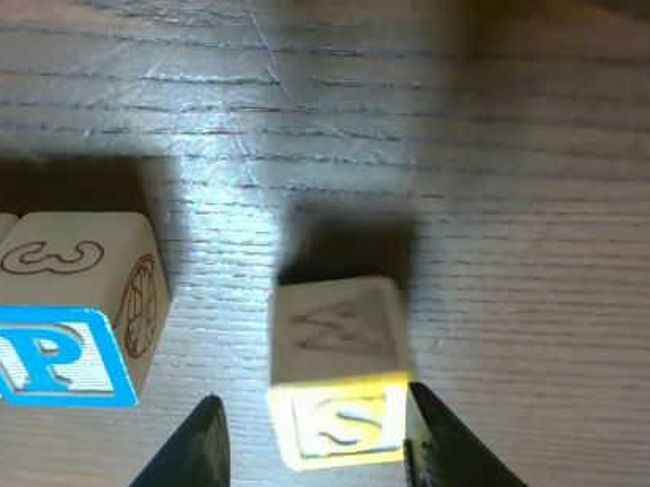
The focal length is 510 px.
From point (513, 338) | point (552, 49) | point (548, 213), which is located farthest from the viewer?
point (513, 338)

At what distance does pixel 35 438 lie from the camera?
17.0cm

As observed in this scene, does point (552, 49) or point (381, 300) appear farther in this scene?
point (381, 300)

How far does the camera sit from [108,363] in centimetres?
9.8

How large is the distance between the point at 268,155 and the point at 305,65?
0.066ft

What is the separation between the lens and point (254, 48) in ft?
0.30

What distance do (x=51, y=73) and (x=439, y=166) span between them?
78 mm

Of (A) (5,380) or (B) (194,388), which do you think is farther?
(B) (194,388)

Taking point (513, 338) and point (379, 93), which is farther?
point (513, 338)

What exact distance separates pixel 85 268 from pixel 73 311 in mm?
11

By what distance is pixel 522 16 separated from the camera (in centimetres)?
8.9

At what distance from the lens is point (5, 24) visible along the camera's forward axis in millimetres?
88

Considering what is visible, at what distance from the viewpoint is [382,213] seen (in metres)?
0.11

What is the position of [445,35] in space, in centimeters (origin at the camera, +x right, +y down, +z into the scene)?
(2.1, -3.7, 9.1)

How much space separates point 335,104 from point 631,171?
0.205 feet

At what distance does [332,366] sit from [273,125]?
1.94 inches

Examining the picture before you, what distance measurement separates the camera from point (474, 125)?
0.331 feet

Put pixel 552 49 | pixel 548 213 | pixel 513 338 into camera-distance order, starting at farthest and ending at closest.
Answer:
1. pixel 513 338
2. pixel 548 213
3. pixel 552 49

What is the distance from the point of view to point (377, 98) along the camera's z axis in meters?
0.10

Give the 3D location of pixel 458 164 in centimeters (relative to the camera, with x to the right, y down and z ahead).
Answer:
(2.7, -1.6, 10.6)

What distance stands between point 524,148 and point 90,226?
0.09 metres

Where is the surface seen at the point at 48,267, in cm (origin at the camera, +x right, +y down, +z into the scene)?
(-5.4, 0.5, 9.8)

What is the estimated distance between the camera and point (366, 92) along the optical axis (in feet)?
0.32
